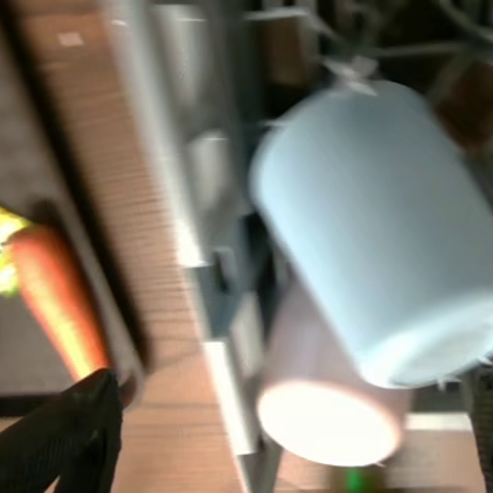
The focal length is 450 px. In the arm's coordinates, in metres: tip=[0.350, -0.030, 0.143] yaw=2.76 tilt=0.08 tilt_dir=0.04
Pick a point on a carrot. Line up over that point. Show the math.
Carrot: at (54, 289)
Where the gripper would land: (316, 282)
Offset right in the picture: about -0.153 m
Offset up in the picture: about -0.064 m
Picture right, in the arm's axes = (cos(yaw), sin(yaw)) = (cos(2.76), sin(2.76)) = (-0.928, 0.372)
Picture up, in the arm's axes = (-sin(yaw), cos(yaw)) = (-0.372, -0.928)
Move = offset right * picture right + offset up * picture up = -0.153 * (-0.928, 0.372) + (-0.064) * (-0.372, -0.928) = (0.166, 0.002) m
New position = tip + move = (0.350, -0.030) + (0.166, 0.002) = (0.516, -0.028) m
Distance to move = sqrt(0.166^2 + 0.002^2) = 0.166 m
Lined up before moving (within 0.02 m)? 0.166 >= 0.02, so no
